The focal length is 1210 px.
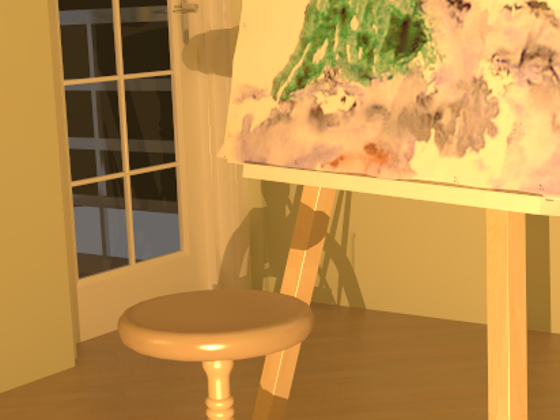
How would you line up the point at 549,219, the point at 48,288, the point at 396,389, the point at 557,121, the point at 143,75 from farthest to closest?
the point at 143,75, the point at 549,219, the point at 48,288, the point at 396,389, the point at 557,121

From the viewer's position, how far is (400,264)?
425 cm

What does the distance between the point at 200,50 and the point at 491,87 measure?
2395 mm

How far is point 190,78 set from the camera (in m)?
4.43

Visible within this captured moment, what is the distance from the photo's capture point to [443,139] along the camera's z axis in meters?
2.24

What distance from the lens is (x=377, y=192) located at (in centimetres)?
233

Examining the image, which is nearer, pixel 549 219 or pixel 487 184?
pixel 487 184

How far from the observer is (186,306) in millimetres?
2215

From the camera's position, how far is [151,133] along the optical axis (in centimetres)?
430

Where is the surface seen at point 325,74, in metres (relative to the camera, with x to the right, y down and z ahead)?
(0.09, -0.28, 2.50)

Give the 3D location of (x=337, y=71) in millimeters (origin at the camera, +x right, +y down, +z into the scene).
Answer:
(115, -278, 2468)

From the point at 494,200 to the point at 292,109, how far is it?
596 mm

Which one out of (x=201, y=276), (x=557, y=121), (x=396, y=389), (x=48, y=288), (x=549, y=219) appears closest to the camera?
(x=557, y=121)

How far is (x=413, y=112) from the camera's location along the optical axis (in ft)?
7.54

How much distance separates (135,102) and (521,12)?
2.28m

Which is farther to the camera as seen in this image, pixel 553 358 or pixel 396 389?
pixel 553 358

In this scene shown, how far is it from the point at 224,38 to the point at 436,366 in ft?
4.93

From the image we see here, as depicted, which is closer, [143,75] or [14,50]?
[14,50]

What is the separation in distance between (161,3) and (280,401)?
2.04 m

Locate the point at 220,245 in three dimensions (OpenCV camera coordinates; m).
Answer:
(-0.22, 0.13, 4.57)

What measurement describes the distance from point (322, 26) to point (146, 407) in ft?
4.30

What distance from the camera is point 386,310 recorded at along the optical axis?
431 cm

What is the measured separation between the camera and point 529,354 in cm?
372
